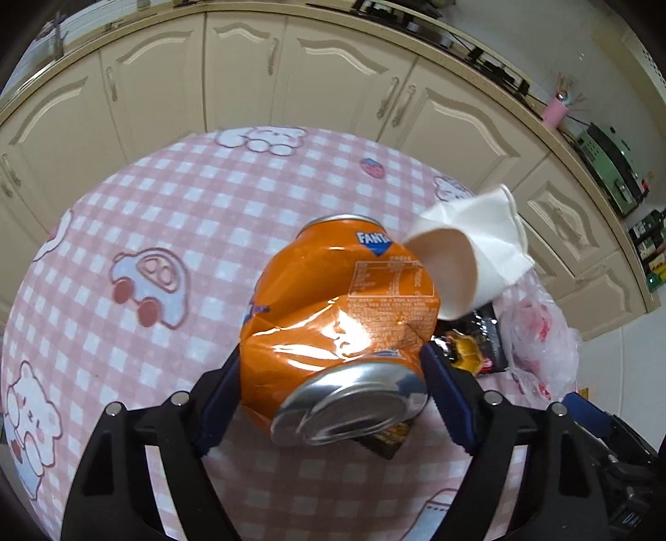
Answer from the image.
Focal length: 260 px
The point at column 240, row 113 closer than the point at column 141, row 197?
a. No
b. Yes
a
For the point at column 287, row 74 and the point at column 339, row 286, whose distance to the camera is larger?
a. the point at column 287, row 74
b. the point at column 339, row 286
a
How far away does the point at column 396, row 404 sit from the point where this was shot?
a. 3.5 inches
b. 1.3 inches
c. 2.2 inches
a
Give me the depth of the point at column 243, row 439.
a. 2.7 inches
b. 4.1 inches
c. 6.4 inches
b
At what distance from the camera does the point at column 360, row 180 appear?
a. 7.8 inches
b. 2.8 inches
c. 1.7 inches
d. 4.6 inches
a
